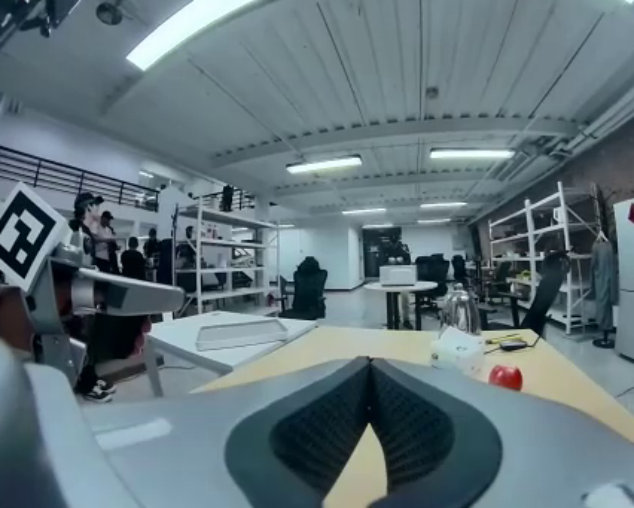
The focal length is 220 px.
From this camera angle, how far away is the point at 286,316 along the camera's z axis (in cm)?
279.4

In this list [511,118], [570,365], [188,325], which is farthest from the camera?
[511,118]

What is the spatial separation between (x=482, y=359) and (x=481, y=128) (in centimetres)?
287.5

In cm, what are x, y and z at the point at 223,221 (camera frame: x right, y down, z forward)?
(-166.3, -56.7, 402.1)

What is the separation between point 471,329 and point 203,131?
3734 mm

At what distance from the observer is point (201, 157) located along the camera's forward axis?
3602 mm

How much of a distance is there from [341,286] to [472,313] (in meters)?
5.185

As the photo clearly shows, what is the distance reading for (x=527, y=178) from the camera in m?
2.992

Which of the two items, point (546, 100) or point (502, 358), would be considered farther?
point (546, 100)

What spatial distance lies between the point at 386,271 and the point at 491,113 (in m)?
2.466

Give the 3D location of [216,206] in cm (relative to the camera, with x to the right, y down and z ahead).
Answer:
(-157.0, -71.8, 346.7)

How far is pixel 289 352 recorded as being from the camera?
823 millimetres

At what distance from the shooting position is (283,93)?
218.0 centimetres

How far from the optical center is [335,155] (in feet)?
11.768

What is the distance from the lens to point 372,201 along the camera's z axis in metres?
5.323

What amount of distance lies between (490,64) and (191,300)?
4.548 meters

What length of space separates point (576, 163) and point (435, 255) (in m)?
2.919

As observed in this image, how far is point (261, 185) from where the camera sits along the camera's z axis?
503.9 centimetres

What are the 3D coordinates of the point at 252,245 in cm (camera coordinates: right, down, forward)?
(-114.6, -15.4, 405.6)

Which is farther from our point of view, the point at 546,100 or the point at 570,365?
the point at 546,100

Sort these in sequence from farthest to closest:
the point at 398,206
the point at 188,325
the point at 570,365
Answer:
1. the point at 398,206
2. the point at 188,325
3. the point at 570,365

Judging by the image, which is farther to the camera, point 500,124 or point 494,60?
point 500,124

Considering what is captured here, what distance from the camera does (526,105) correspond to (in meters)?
1.599
